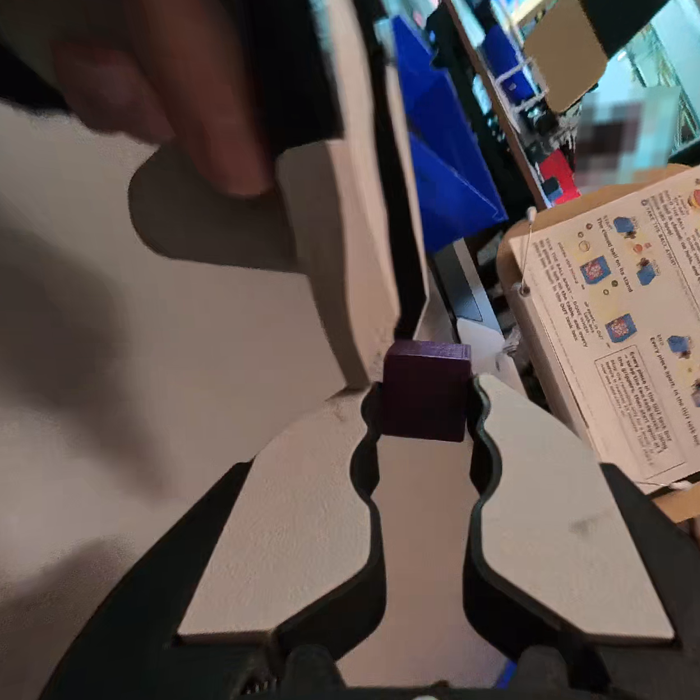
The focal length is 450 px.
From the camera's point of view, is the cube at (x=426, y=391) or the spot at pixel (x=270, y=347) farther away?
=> the spot at pixel (x=270, y=347)
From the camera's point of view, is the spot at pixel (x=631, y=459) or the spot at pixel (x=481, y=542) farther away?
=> the spot at pixel (x=631, y=459)
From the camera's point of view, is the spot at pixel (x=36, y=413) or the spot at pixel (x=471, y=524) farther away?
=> the spot at pixel (x=36, y=413)
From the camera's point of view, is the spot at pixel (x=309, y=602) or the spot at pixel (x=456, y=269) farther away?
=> the spot at pixel (x=456, y=269)
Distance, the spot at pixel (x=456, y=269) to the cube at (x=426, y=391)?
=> 0.542 m
